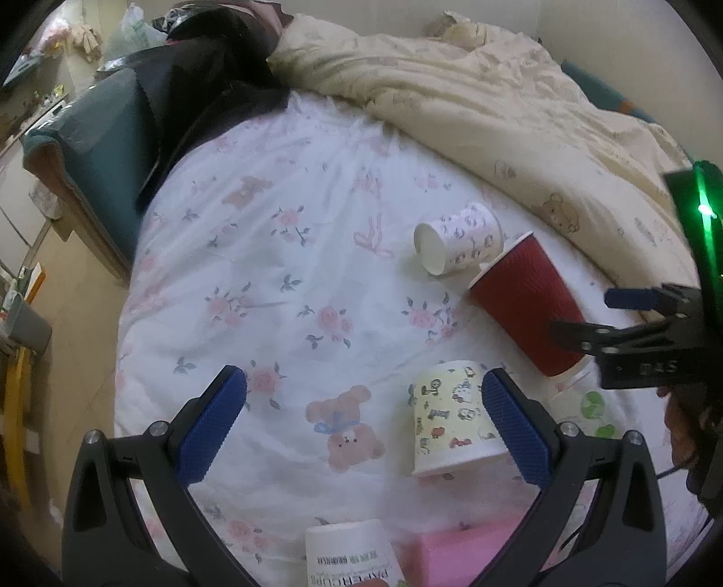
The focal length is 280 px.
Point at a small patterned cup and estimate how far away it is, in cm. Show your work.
Pixel: (458, 244)
Edge pixels: (448, 215), (468, 266)
Size in the image = √((468 − 448)² + (266 − 215)²) = 55 px
True size ≈ 5.0 cm
Depth = focal length × true size / size in the image = 280 × 5.0 / 55 = 25.5 cm
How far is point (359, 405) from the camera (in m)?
0.198
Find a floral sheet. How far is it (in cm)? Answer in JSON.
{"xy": [280, 280], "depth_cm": 24.7}
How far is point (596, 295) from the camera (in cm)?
25.2
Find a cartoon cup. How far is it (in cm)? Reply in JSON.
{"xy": [452, 420], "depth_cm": 14.5}
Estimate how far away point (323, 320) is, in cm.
23.1
